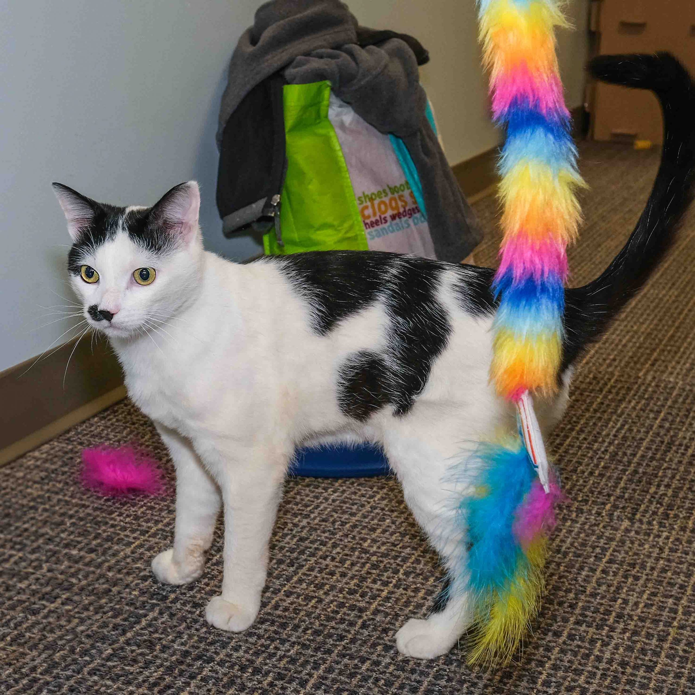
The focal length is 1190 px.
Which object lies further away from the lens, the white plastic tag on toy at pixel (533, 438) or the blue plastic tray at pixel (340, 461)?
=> blue plastic tray
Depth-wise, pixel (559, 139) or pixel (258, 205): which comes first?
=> pixel (559, 139)
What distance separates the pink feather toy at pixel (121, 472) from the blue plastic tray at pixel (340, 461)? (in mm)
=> 190
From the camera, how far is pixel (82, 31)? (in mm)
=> 1087
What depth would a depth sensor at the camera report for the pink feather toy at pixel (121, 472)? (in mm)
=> 1025
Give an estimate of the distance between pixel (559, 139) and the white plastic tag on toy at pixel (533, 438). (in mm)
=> 174
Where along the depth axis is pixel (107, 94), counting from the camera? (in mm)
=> 1131
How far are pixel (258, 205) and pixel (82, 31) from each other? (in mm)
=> 237
